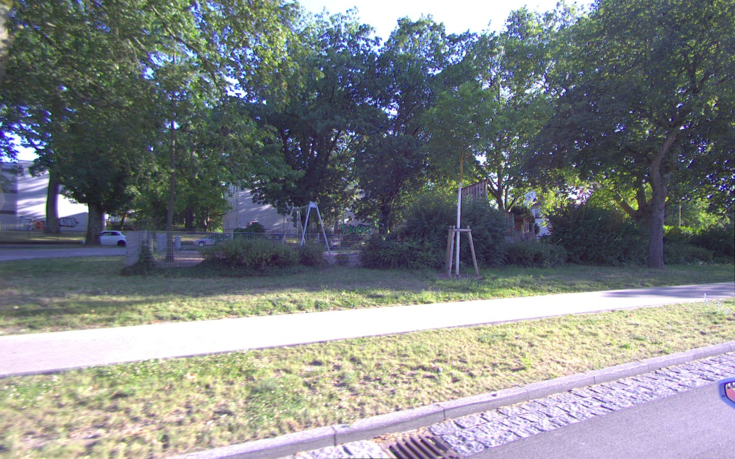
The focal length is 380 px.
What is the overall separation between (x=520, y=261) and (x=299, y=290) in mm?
9304

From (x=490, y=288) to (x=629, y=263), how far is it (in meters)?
9.19

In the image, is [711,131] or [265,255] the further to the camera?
[711,131]

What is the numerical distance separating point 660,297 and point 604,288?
129 centimetres

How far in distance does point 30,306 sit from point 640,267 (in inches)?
663

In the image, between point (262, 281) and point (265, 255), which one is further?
point (265, 255)

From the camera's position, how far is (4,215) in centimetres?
5241

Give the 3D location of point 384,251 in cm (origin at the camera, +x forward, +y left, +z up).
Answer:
(1162, -44, -56)

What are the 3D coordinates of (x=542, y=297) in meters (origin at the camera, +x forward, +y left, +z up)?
(7.89, -3.60, -1.32)

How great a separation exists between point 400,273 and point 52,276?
7882 mm

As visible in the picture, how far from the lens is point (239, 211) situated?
5746 cm

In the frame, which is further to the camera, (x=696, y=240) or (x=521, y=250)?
(x=696, y=240)

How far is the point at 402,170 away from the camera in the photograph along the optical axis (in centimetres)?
2780

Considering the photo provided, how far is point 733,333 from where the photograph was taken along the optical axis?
228 inches

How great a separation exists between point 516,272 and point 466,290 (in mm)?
3022

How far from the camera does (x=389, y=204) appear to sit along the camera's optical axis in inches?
1251

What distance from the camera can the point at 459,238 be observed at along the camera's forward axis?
39.3 ft

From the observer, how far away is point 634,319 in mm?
6404

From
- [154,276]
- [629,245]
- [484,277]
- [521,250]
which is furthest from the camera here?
[629,245]

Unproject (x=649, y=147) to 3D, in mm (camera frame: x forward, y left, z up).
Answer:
(13912, -10291, 3002)

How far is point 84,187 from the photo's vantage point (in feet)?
81.0

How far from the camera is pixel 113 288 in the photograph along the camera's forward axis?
23.0 ft

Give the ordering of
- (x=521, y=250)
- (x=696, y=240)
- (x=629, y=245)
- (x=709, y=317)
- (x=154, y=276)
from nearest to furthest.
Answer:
1. (x=709, y=317)
2. (x=154, y=276)
3. (x=521, y=250)
4. (x=629, y=245)
5. (x=696, y=240)
